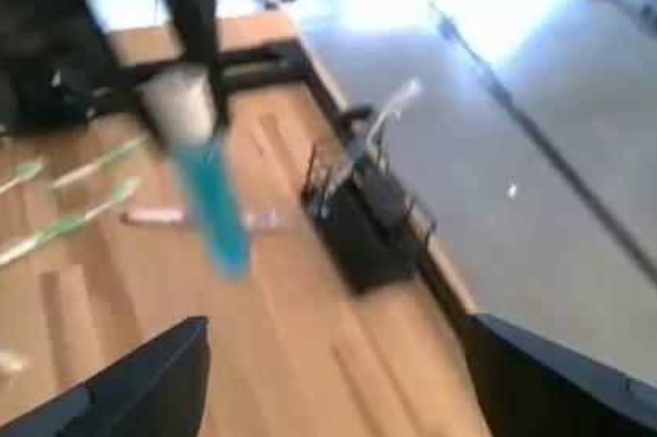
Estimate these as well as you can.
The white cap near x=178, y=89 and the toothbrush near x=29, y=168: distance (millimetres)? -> about 513 millimetres
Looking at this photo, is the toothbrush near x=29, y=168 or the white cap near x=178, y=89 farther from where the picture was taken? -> the toothbrush
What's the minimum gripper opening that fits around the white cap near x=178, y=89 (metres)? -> about 0.024 metres
